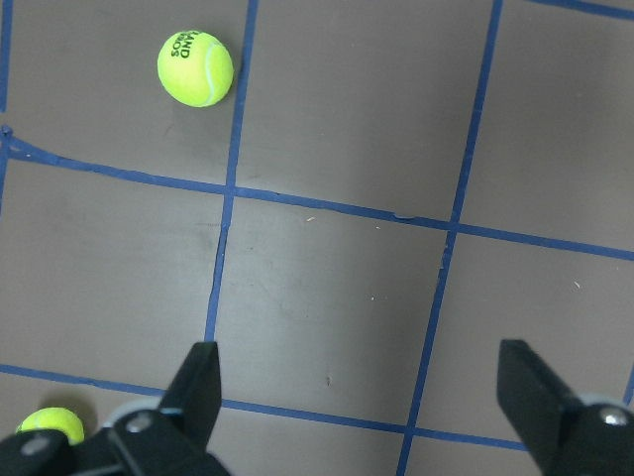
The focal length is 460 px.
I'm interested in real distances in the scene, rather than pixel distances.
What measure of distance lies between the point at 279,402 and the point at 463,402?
0.206m

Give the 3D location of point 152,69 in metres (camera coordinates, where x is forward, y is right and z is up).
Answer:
(0.460, -0.172, 0.166)

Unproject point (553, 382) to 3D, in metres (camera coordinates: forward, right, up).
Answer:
(0.115, 0.057, -0.036)

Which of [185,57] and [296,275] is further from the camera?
[296,275]

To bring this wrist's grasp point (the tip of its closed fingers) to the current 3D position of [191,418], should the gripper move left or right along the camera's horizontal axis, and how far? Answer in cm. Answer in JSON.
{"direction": "left", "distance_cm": 4.5}

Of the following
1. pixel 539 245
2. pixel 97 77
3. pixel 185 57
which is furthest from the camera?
pixel 539 245

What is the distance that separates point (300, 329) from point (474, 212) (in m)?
0.224

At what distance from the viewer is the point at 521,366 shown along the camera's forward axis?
0.126m

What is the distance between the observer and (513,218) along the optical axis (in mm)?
490

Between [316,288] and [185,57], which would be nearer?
[185,57]

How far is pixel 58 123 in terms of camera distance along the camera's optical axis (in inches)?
18.37

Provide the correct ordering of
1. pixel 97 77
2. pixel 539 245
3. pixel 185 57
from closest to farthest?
pixel 185 57 < pixel 97 77 < pixel 539 245

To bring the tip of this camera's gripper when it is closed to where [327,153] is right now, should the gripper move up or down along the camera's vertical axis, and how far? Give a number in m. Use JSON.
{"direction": "up", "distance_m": 0.124}

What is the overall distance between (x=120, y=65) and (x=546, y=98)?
16.94 inches

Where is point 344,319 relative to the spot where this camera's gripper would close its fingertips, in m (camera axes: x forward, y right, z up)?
(0.345, 0.009, -0.052)

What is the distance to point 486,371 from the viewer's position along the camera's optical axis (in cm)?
51.7

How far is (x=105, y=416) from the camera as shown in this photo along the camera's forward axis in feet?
1.692

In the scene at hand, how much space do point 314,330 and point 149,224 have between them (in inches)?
8.20

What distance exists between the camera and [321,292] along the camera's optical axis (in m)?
0.499

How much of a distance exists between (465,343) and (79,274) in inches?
16.64

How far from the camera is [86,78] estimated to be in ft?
1.511

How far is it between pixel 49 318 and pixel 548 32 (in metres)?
0.599

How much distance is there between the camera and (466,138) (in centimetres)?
47.6

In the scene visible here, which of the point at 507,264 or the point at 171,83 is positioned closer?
the point at 171,83

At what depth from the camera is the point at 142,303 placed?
497 millimetres

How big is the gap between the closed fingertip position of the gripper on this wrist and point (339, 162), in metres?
0.339

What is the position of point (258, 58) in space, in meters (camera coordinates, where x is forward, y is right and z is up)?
(0.460, -0.067, 0.177)
